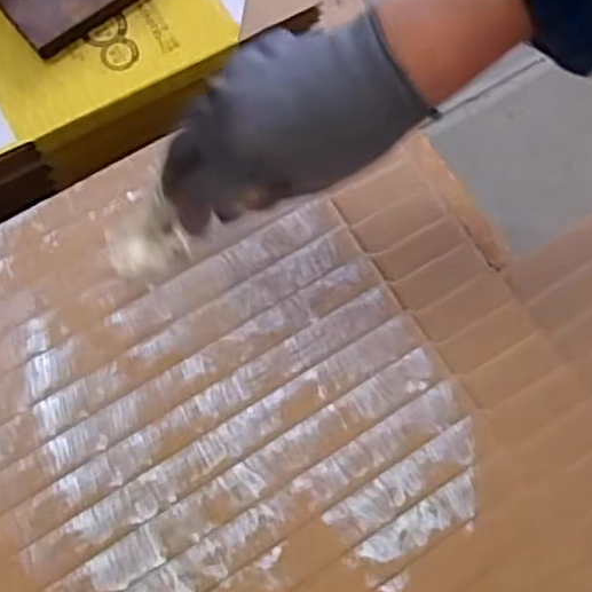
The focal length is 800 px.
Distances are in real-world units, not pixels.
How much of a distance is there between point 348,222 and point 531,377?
143 millimetres

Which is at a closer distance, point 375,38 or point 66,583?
point 375,38

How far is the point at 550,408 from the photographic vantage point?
1.494ft

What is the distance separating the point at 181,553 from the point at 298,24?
0.698 meters

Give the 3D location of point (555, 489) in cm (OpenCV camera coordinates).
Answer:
(14.2, 10.5, 43.9)

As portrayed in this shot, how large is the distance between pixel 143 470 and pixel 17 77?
61.8 centimetres

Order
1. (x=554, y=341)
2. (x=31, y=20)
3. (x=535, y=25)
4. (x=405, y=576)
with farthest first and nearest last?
(x=31, y=20)
(x=554, y=341)
(x=405, y=576)
(x=535, y=25)

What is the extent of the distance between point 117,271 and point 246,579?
0.190m

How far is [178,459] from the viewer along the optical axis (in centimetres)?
44.7

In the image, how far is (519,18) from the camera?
340mm

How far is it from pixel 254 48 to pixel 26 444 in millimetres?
253

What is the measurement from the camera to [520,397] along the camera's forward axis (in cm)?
45.5

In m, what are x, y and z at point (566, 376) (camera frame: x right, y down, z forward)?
(0.158, 0.047, 0.464)

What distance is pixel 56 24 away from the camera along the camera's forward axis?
0.895m

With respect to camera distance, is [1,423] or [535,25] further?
[1,423]

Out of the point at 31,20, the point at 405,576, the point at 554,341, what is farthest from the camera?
the point at 31,20

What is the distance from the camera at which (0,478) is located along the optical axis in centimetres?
45.2

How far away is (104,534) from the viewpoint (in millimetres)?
438

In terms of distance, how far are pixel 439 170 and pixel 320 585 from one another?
0.866ft

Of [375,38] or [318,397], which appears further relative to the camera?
[318,397]

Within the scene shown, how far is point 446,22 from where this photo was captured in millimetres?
346

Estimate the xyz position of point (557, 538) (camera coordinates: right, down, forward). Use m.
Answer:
(0.140, 0.129, 0.432)

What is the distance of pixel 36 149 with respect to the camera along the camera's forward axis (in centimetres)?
90.1
